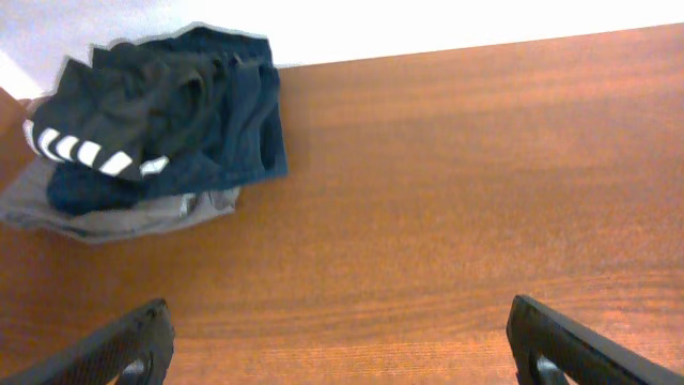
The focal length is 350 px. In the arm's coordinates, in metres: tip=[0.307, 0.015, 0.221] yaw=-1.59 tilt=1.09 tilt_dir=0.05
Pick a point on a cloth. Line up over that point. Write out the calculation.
Cloth: at (207, 148)
Spot straight below the gripper: below the picture
Gap right in the picture: about -0.161 m
Gap up in the picture: about 0.222 m
Picture right, in the arm's axes = (cos(yaw), sin(yaw)) = (cos(-1.59), sin(-1.59)) = (-0.019, -1.000)
Picture up, in the arm's axes = (-sin(yaw), cos(yaw)) = (1.000, -0.019)
Move = gap right * picture right + gap up * picture up = -0.161 * (-0.019, -1.000) + 0.222 * (1.000, -0.019) = (0.225, 0.157) m
Target = tip + move = (0.307, 0.015) + (0.225, 0.157) = (0.532, 0.172) m
Distance to move = sqrt(0.225^2 + 0.157^2) = 0.274 m
Already lined up (within 0.02 m)? 0.274 >= 0.02, so no
